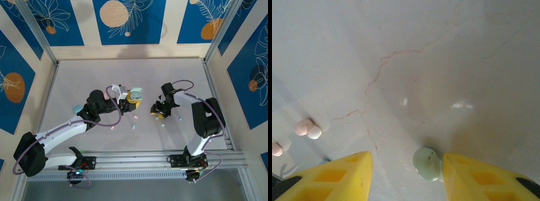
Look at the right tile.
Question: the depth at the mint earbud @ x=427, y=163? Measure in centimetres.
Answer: From where the picture was taken, the mint earbud @ x=427, y=163 is about 9.6 centimetres away.

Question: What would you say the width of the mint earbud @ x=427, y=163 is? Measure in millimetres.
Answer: Edge to edge, the mint earbud @ x=427, y=163 spans 16 millimetres.

